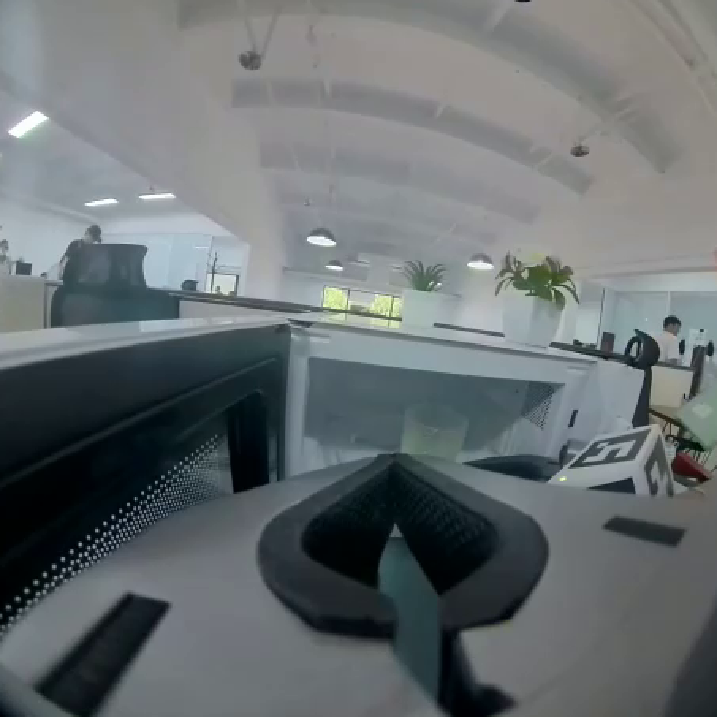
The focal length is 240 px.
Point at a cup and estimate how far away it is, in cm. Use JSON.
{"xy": [434, 432], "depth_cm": 24.5}
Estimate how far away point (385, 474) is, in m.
0.094
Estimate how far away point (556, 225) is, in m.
3.535
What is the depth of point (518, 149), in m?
2.529
